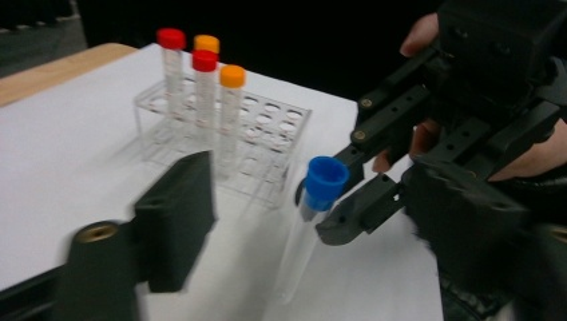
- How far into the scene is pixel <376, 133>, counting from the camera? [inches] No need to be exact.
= 6
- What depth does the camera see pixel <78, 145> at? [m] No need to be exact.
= 0.31
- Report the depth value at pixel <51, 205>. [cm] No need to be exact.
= 25
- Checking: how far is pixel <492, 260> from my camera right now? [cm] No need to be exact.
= 7
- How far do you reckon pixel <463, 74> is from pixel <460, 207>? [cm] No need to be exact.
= 10
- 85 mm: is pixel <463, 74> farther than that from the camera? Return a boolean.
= True
